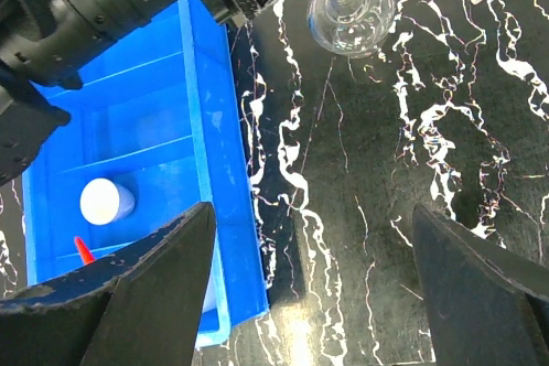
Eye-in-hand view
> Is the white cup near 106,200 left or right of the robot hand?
Left
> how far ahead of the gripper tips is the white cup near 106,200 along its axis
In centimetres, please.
16.2 centimetres
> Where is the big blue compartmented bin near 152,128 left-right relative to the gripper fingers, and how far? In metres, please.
0.177 metres left
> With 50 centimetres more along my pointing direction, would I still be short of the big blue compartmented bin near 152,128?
No
